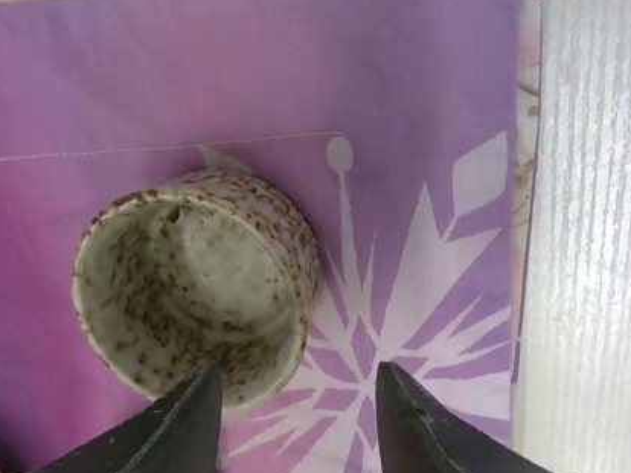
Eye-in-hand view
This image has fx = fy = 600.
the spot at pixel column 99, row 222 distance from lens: 6.5 inches
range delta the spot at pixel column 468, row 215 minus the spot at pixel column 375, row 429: -1.2 inches
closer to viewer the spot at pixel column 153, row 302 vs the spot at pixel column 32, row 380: the spot at pixel column 153, row 302
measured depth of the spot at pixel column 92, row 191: 8.1 inches
